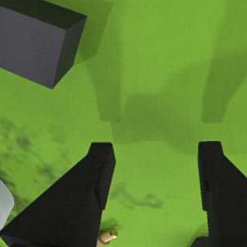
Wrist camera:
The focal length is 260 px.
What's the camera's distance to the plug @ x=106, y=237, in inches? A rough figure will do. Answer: about 7 in
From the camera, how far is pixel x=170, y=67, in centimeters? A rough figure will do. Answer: about 11 cm
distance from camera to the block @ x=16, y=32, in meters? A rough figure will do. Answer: about 0.09 m
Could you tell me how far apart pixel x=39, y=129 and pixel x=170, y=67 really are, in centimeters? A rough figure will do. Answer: about 8 cm
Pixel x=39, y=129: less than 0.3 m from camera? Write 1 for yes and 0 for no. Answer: 1
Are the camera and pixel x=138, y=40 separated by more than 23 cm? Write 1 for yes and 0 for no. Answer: 0
